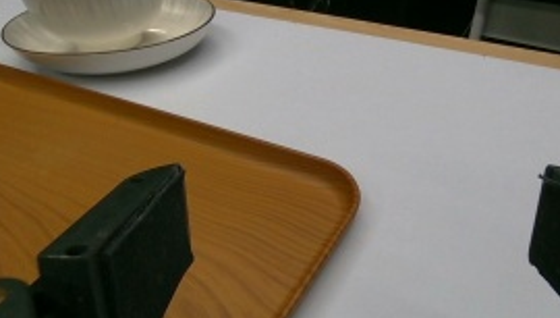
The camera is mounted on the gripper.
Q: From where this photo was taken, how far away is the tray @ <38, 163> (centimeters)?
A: 29.9 centimeters
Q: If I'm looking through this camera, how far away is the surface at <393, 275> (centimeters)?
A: 21.1 centimeters
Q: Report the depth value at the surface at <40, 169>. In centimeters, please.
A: 29.4 centimeters
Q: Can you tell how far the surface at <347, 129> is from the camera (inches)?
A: 12.3 inches
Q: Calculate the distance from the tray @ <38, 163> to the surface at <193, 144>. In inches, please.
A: 3.8 inches
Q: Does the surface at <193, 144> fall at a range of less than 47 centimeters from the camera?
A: Yes
